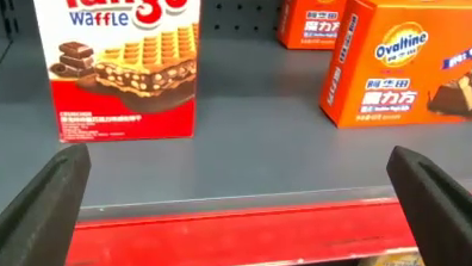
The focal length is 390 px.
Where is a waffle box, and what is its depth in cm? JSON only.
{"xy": [120, 43], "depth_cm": 26.9}
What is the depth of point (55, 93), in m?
0.275
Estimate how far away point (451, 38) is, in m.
0.311
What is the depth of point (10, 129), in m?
0.300
